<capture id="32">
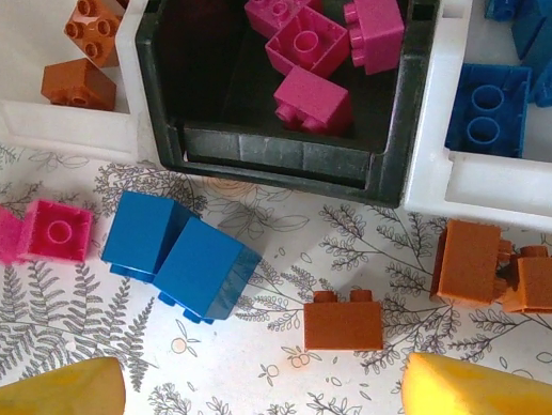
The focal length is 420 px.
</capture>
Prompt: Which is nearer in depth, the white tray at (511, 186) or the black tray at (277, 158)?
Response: the white tray

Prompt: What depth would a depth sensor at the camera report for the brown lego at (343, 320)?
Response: 0.171 m

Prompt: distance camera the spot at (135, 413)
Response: 0.211 m

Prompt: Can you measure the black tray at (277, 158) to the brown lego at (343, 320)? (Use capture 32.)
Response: 0.077 m

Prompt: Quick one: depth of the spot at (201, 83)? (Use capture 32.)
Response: 0.220 m

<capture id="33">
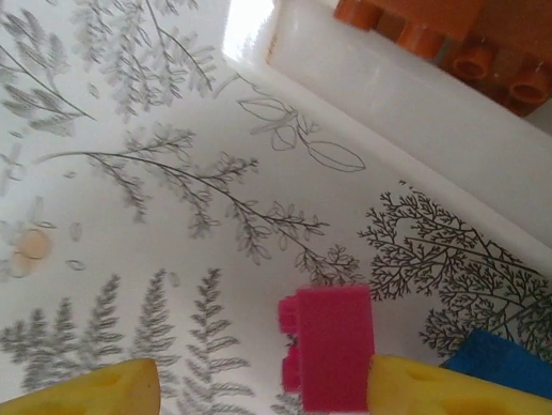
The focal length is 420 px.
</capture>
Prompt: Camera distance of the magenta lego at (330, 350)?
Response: 0.106 m

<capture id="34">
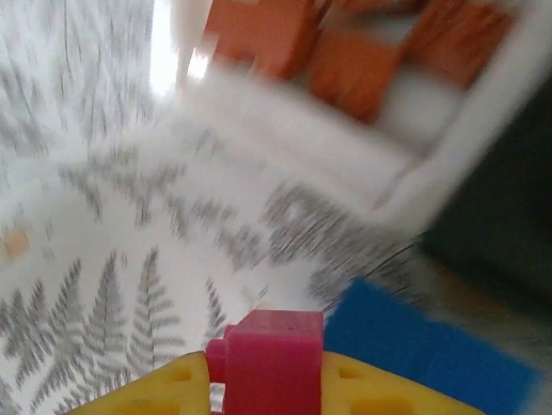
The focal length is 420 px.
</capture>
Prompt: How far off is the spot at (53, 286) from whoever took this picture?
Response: 0.189 m

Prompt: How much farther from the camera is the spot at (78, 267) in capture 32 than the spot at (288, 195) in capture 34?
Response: 0.058 m

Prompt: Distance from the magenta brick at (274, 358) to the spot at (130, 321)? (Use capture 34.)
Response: 0.123 m

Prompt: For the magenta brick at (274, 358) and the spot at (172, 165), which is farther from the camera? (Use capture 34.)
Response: the spot at (172, 165)

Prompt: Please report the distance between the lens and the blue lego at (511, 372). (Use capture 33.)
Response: 0.100 m

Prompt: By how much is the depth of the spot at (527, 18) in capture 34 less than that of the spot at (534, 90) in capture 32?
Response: 0.083 m

